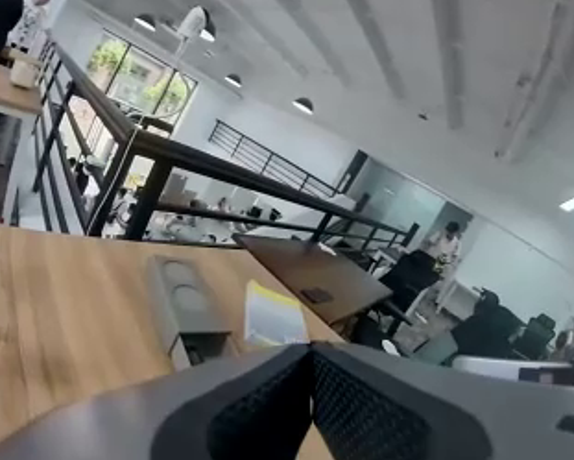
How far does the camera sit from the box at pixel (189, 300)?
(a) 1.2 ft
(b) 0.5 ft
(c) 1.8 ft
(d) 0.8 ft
c
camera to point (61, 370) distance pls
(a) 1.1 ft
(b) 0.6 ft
a
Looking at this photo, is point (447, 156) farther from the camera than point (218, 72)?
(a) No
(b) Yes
a
